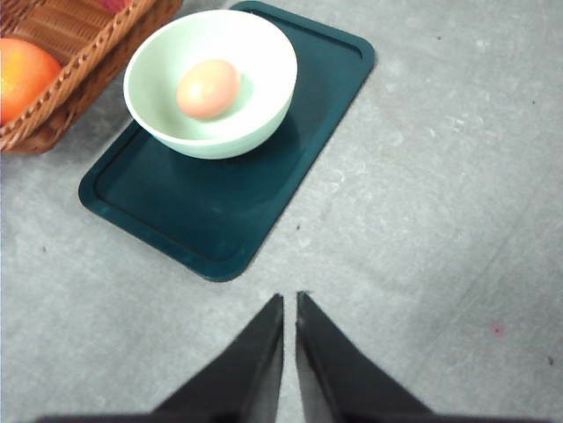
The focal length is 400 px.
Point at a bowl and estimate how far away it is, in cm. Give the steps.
Pixel: (237, 37)
Edges: (127, 64), (290, 99)
Apparent size = √((290 − 127)² + (99 − 64)²) = 167 px
Physical size ≈ 12.9 cm
Depth = focal length × physical size ÷ apparent size = 400 × 12.9 ÷ 167 = 30.9 cm
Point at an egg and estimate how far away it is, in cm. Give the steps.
Pixel: (208, 88)
Edges: (184, 113), (232, 65)
Apparent size = √((232 − 184)² + (113 − 65)²) = 68 px
Physical size ≈ 5.7 cm
Depth = focal length × physical size ÷ apparent size = 400 × 5.7 ÷ 68 = 33.5 cm
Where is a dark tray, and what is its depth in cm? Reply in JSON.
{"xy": [208, 211], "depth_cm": 32.3}
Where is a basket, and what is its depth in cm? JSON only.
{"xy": [63, 26], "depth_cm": 41.7}
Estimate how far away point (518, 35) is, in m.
0.39
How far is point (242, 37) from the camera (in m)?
0.34
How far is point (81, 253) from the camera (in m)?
0.32
